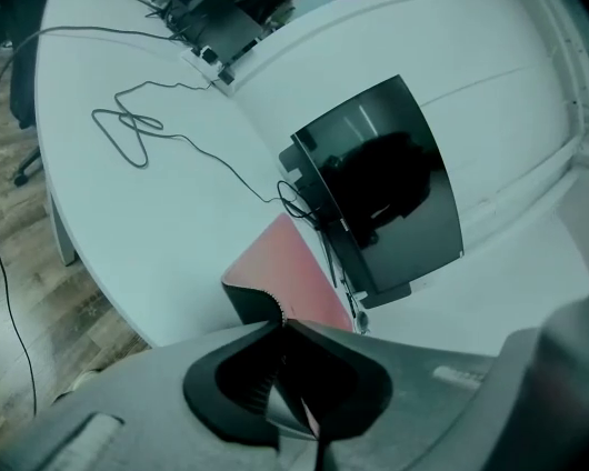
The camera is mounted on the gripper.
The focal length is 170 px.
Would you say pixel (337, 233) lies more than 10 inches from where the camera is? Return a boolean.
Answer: True
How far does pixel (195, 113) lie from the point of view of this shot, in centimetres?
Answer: I'd say 26.6 centimetres.
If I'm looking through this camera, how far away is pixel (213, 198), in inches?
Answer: It's 8.9 inches away.
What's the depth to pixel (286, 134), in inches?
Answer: Pixel (286, 134) sits about 24.1 inches away.
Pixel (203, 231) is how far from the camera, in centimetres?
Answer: I'd estimate 18.6 centimetres.
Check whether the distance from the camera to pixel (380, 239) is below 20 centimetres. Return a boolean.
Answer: False
